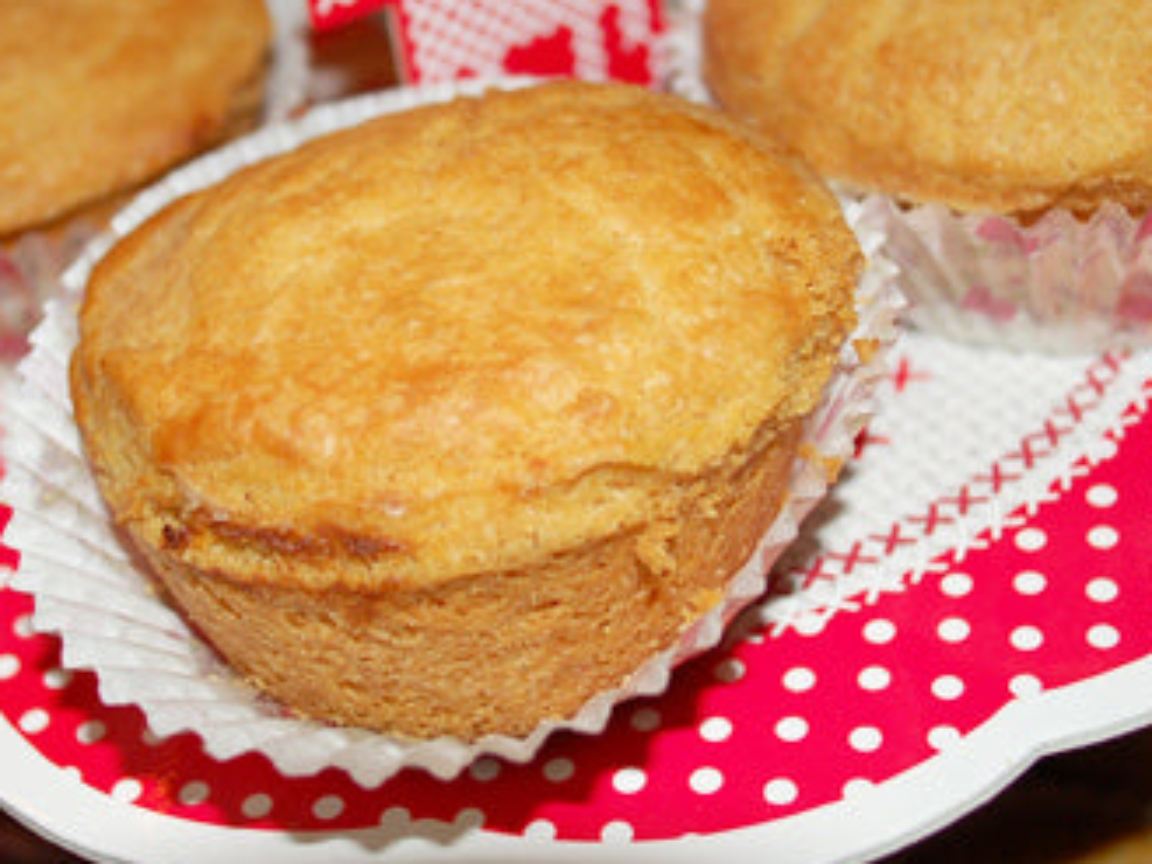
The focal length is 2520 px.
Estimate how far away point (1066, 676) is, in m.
0.21
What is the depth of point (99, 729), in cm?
22.3
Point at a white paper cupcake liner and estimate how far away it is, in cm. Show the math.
Location: (166, 641)
Opposite edges: (19, 550), (845, 459)
Size in the image = √((845 - 19)² + (550 - 459)²) = 831 px
Actual size ≈ 7.5 cm
Distance from the camera = focal length · actual size / size in the image = 2520 · 7.5 / 831 = 22.7 cm
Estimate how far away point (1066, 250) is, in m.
0.24
